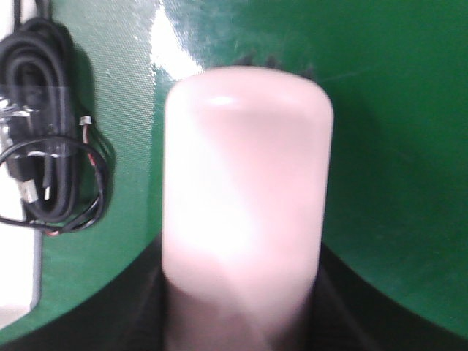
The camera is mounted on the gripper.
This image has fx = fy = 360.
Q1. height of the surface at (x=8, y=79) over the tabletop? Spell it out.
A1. Two centimetres

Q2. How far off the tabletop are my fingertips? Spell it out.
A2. Eight centimetres

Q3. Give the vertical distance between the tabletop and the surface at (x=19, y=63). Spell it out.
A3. Two centimetres

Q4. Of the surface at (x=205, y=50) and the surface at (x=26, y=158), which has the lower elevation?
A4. The surface at (x=205, y=50)

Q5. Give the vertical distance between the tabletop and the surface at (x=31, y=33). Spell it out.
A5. Two centimetres

